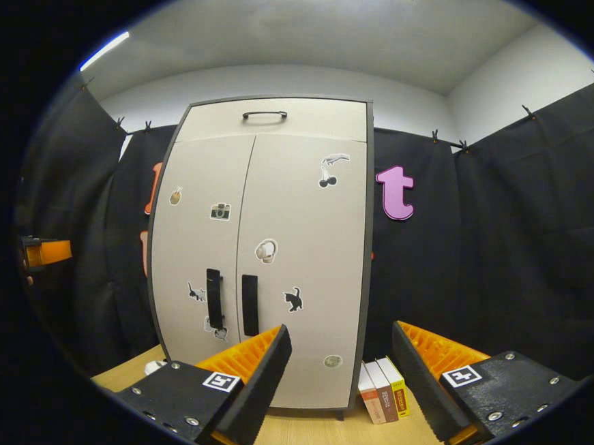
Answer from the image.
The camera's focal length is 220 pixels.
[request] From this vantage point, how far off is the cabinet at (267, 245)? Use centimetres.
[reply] 41.4cm.
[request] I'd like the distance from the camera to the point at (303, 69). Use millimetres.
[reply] 1785mm or so.
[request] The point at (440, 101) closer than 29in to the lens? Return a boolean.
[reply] False
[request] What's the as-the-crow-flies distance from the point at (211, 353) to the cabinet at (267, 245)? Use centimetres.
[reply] Roughly 36.9cm.
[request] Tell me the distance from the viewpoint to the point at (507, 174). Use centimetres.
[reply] 62.4cm or so.
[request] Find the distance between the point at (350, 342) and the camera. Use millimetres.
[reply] The camera is 394mm from the point at (350, 342).
